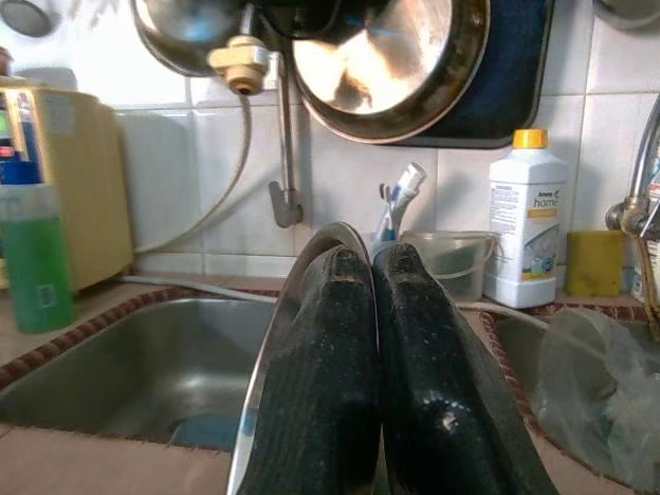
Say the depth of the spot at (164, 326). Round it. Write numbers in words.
twenty-four inches

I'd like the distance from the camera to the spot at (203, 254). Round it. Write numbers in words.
twenty-eight inches

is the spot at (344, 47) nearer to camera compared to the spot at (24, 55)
yes

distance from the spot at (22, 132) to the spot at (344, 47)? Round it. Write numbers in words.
sixteen inches

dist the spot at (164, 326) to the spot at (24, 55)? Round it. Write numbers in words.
twenty inches

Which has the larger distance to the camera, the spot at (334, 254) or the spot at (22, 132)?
the spot at (22, 132)

